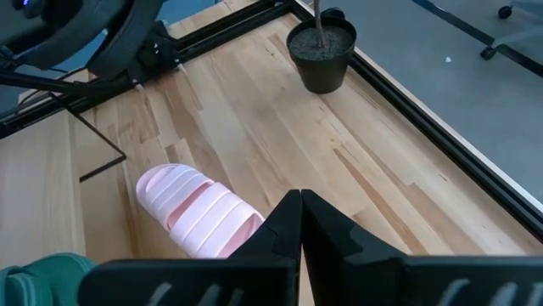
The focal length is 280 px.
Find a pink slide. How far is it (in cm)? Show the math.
Location: (209, 221)
Opposite edges: (170, 235), (216, 182)
Size in the image = √((216 − 170)² + (235 − 182)²) = 70 px
Actual size ≈ 9.0 cm
Distance from the camera = focal length × actual size / size in the image = 280 × 9.0 / 70 = 36.0 cm
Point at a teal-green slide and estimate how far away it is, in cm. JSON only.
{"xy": [40, 284], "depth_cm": 23.8}
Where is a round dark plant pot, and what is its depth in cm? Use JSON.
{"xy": [321, 72], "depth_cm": 49.6}
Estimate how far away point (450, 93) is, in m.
1.608
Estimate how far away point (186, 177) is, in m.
0.435
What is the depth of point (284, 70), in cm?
61.4
